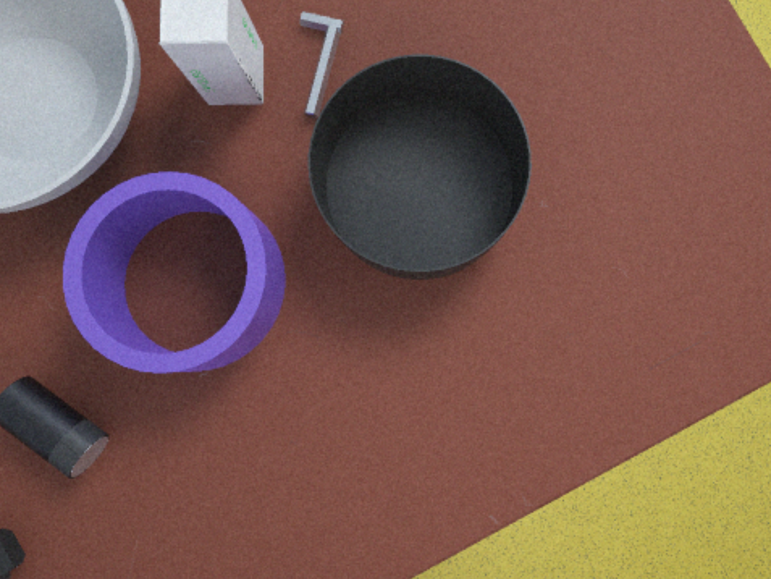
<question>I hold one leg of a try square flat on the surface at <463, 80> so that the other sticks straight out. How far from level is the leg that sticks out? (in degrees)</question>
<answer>2°</answer>
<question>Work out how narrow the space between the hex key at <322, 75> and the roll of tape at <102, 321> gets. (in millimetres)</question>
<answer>59 mm</answer>
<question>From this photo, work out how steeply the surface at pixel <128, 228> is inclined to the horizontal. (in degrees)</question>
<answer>90°</answer>
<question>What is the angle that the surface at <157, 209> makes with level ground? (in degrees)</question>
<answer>90°</answer>
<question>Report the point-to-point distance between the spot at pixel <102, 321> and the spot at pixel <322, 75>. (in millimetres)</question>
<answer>167 mm</answer>
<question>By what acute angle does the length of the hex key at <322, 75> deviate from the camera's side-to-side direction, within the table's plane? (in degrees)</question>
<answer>76°</answer>
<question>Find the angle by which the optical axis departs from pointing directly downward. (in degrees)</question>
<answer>6°</answer>
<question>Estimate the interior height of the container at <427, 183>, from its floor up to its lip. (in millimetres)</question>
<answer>46 mm</answer>
